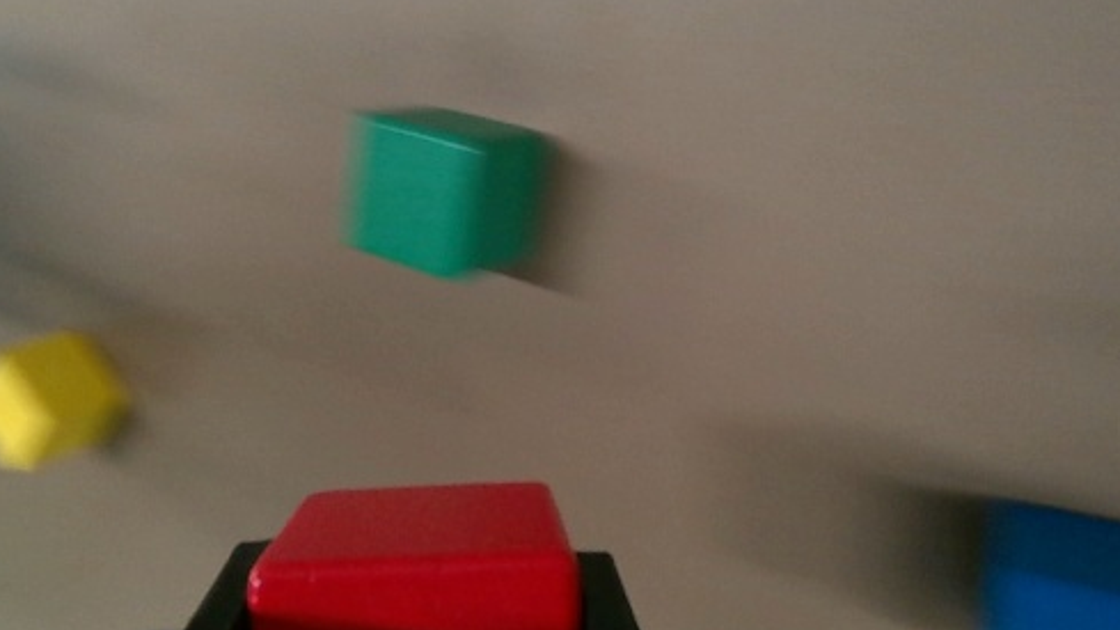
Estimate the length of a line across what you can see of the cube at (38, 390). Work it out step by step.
True span ≈ 6.1 cm
Opposite edges: (21, 344), (62, 453)
Apparent span = √((62 − 21)² + (453 − 344)²) = 116 px
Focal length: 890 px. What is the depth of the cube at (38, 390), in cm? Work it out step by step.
Depth = focal length × true span ÷ apparent span = 890 × 6.1 ÷ 116 = 46.8 cm
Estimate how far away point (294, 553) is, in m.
0.137
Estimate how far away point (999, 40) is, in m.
0.247
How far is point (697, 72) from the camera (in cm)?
29.1
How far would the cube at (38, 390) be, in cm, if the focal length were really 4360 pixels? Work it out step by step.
Depth = focal length × true span ÷ apparent span = 4360 × 6.1 ÷ 116 = 229.3 cm
